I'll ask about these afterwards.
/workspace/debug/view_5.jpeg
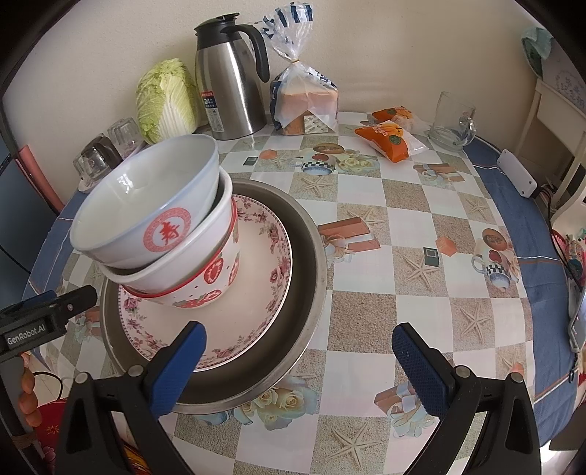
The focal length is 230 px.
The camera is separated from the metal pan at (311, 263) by 7 inches.
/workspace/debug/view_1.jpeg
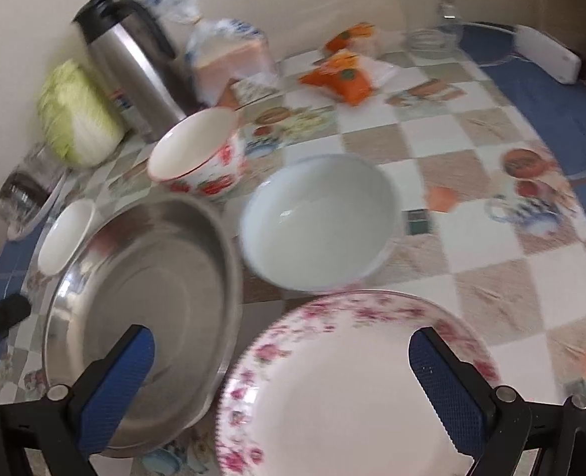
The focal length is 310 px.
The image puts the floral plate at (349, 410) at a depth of 7 inches.
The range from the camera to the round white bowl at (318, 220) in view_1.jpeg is 10 inches.
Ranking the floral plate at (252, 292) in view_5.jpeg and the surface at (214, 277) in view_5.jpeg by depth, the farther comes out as the floral plate at (252, 292) in view_5.jpeg.
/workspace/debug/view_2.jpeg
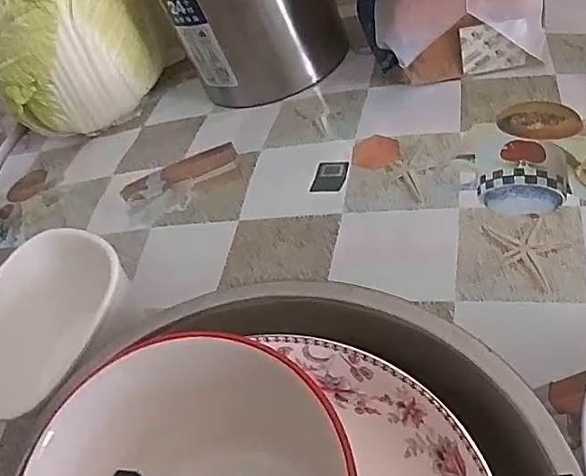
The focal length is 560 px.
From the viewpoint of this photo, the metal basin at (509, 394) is 6 inches away.
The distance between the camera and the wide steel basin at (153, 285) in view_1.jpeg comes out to 10 inches.
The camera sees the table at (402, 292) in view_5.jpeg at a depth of 8 inches.
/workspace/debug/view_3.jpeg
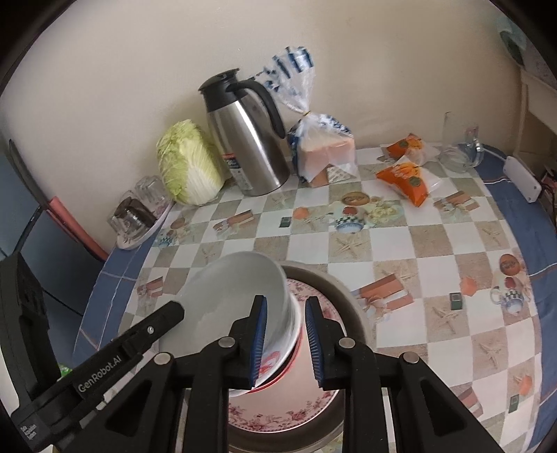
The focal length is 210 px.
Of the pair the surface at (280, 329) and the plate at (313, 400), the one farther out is the plate at (313, 400).
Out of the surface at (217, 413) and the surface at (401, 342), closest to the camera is the surface at (217, 413).
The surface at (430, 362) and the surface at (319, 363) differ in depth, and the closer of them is the surface at (319, 363).
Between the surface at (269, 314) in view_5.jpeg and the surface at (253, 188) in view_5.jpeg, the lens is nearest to the surface at (269, 314) in view_5.jpeg.
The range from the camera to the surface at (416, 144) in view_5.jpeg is 12 inches.
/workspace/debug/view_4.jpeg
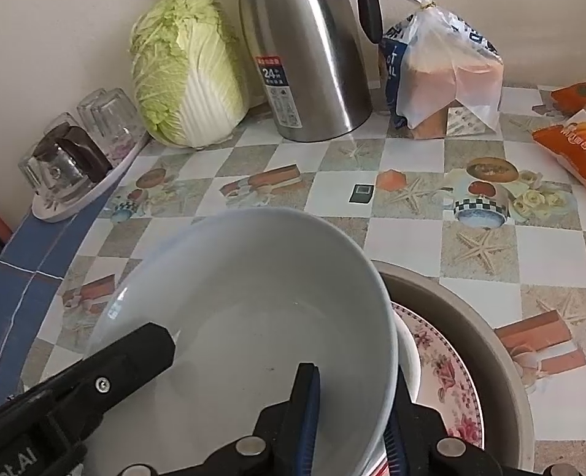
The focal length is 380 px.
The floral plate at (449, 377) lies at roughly 7 inches from the camera.
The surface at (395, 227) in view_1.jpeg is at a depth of 7 inches.
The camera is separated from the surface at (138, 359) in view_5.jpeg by 5 inches.
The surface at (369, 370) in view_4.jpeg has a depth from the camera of 4 inches.
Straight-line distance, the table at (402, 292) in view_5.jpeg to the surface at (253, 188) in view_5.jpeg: 8 inches.
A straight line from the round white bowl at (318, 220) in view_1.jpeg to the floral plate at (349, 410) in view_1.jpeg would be 6 inches long.
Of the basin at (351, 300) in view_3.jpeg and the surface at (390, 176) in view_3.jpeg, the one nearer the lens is the basin at (351, 300) in view_3.jpeg.
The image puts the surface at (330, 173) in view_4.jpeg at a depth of 16 inches.
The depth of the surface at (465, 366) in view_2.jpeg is 7 inches.
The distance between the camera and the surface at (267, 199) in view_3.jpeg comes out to 18 inches.
